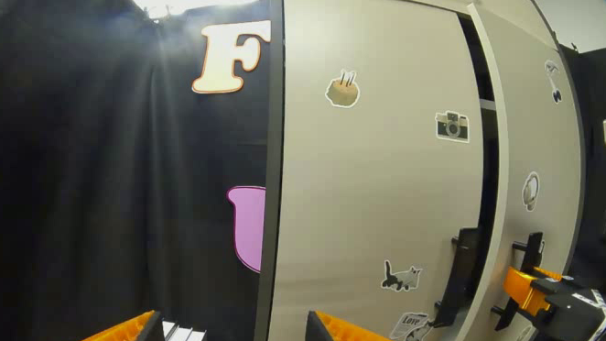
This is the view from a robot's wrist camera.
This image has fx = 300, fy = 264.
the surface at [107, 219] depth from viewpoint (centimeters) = 67.0
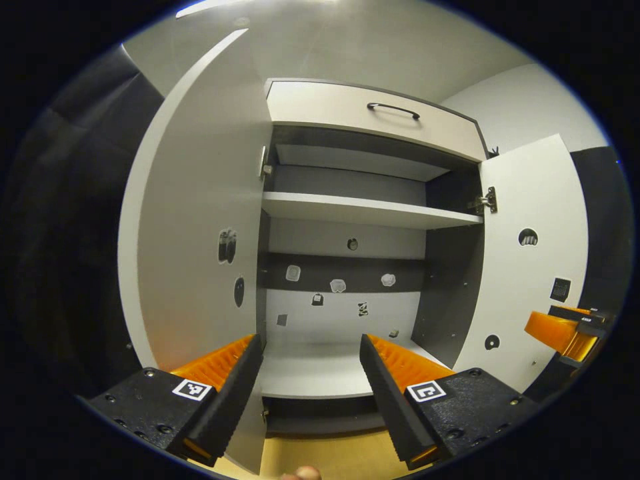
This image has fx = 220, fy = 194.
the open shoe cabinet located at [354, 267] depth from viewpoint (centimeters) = 62.1
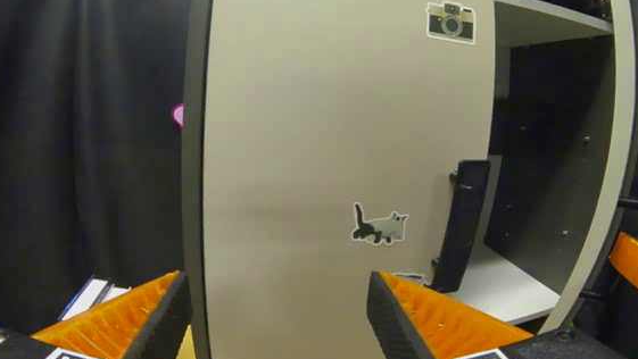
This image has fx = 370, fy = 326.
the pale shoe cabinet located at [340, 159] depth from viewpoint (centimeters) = 29.8
